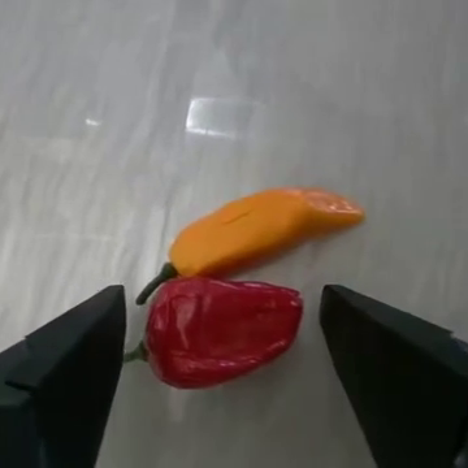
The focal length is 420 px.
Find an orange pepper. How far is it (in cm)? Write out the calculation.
Location: (261, 230)
Edge pixels: (229, 203), (253, 264)
Size in the image = √((253 - 229)² + (264 - 203)²) = 66 px
Real size ≈ 1.8 cm
Depth = focal length · real size / size in the image = 420 · 1.8 / 66 = 11.5 cm
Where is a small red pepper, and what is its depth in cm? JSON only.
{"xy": [224, 332], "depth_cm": 9.6}
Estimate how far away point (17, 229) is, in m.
0.130
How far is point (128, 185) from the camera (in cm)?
12.9
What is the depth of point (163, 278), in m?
0.113
